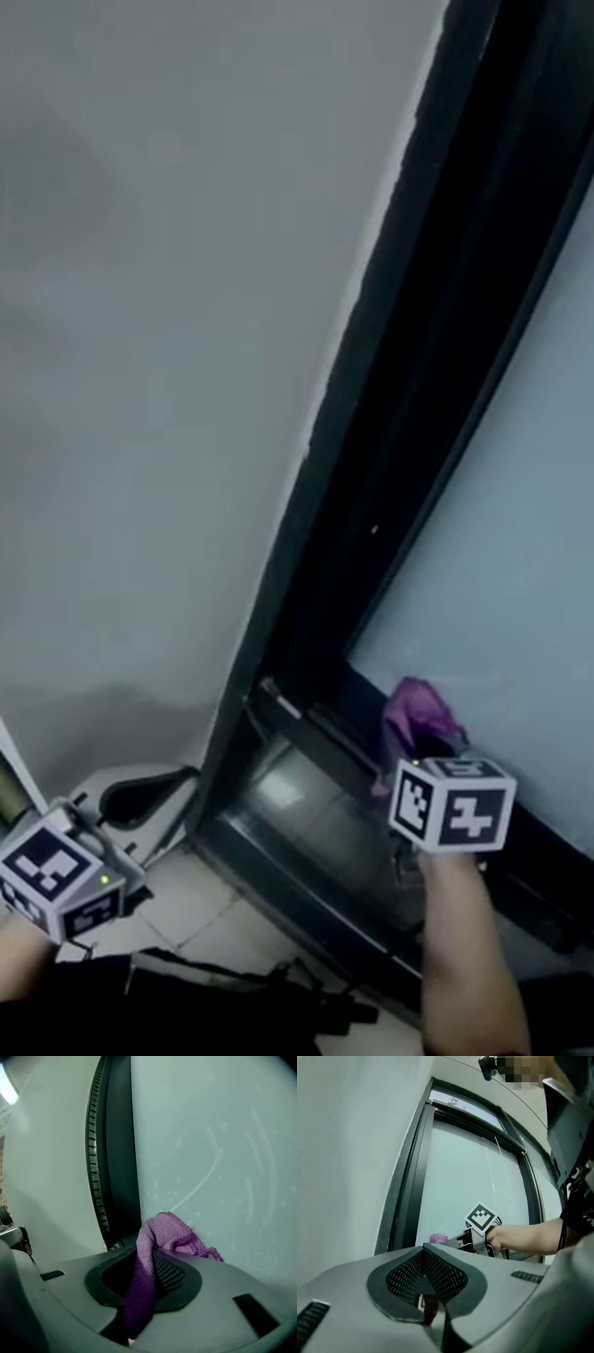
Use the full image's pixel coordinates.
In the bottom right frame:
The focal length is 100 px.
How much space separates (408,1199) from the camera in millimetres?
270

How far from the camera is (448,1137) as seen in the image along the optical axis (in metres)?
0.500

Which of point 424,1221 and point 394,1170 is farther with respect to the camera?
point 424,1221

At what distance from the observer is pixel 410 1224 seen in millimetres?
260

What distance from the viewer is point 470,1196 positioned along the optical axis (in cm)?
45.5

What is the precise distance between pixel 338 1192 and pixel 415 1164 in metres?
0.243

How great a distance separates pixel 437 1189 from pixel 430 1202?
62 mm

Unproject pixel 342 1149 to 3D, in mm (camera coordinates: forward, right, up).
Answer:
(169, -297, 166)

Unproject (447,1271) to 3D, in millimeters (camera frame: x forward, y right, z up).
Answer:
(76, 3, -55)

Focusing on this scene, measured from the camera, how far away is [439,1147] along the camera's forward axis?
45.7 cm

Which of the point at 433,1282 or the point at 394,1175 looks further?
the point at 394,1175

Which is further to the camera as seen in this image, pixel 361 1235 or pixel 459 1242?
pixel 459 1242

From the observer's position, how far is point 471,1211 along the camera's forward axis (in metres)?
0.271

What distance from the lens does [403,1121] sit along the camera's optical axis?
0.957 feet

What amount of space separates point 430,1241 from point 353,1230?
238 mm

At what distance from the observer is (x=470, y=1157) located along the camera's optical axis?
1.711ft

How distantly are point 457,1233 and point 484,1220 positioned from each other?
6.29 inches
